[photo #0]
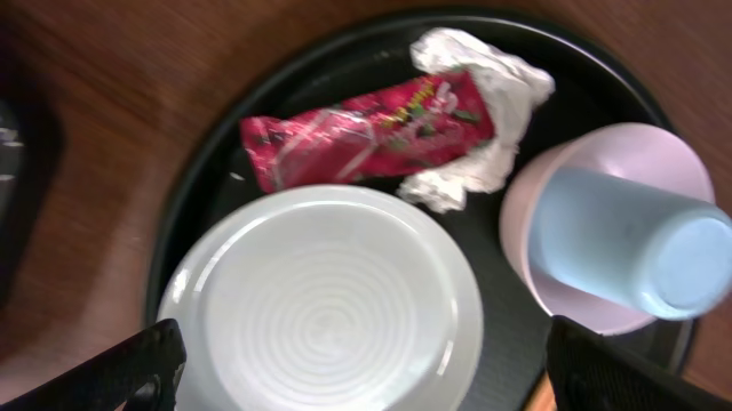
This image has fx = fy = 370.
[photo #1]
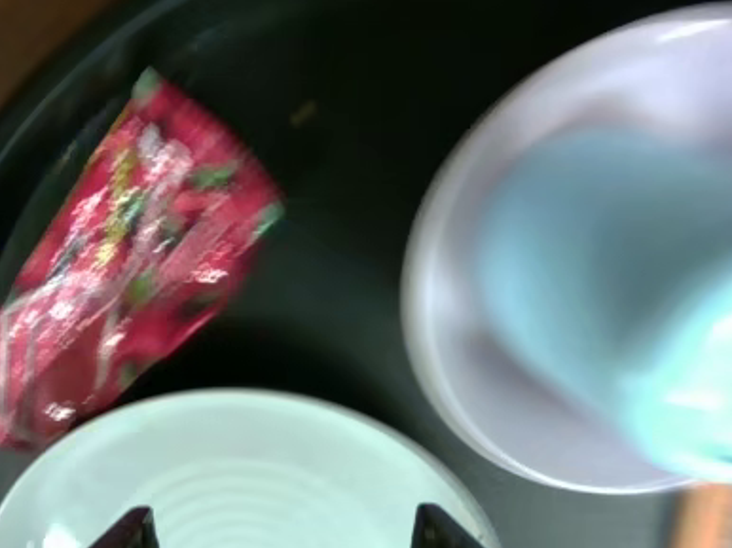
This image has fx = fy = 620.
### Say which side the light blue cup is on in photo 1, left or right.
right

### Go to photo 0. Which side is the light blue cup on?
right

